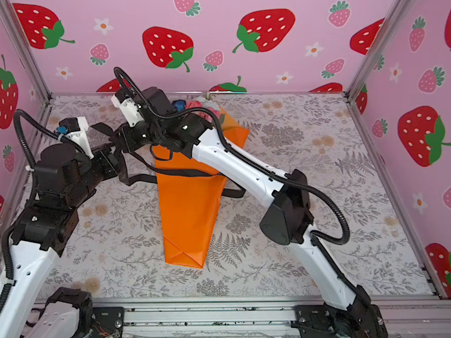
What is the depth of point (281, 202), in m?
0.55
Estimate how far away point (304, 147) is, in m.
1.09
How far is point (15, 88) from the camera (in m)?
1.10
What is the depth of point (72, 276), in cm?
82.8
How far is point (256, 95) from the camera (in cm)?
124.0
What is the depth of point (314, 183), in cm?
100.0
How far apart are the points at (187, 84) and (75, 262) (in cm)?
69.5
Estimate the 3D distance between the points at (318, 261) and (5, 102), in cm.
96.3
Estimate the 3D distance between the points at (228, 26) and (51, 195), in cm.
78.9
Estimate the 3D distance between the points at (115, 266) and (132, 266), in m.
0.04
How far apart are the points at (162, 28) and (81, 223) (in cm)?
65.4
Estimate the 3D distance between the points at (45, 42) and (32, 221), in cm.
77.2
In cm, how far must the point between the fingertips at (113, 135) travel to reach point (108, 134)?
1.3
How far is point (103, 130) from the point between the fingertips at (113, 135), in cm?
3.2
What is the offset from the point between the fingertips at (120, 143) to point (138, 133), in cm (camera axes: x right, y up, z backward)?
4.1, 2.4, -0.4
